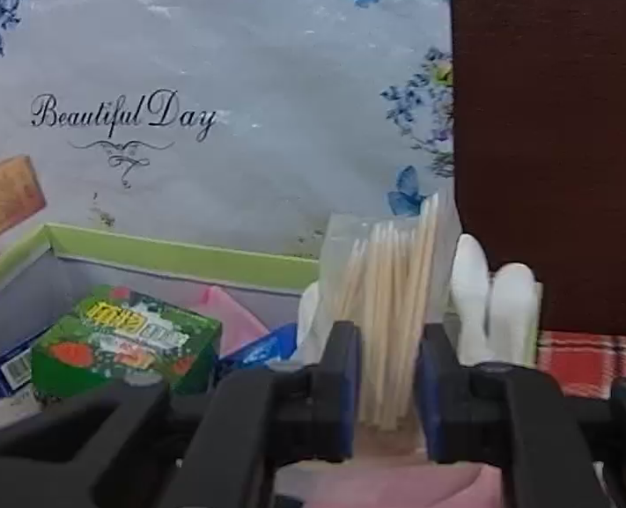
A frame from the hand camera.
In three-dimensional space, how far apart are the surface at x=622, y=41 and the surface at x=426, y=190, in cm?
14.8 cm.
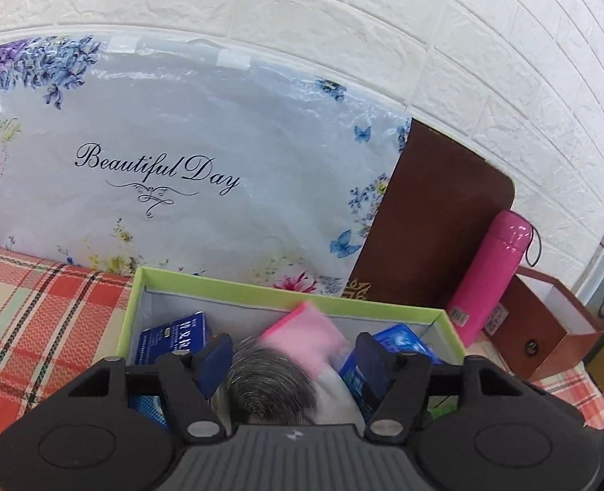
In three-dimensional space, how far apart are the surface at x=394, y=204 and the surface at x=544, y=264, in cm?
44.1 cm.
